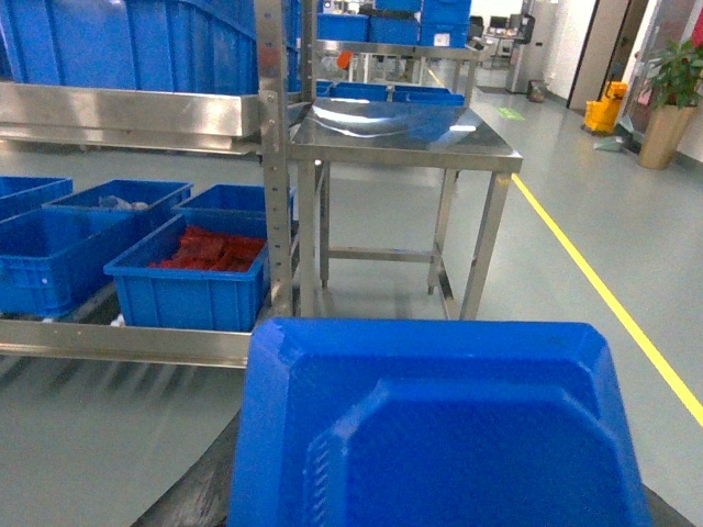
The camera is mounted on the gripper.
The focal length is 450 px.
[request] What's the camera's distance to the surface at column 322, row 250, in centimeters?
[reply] Looks like 184.7 centimeters.
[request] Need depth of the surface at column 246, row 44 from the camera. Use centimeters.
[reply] It's roughly 110.7 centimeters from the lens.
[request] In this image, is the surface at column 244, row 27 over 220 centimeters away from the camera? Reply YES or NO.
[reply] NO
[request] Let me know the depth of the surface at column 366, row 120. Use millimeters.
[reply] I'd say 1307 millimeters.
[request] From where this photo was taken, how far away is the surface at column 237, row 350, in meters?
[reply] Close to 1.104 meters.
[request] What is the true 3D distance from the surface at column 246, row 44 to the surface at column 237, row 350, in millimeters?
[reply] Around 769 millimeters.
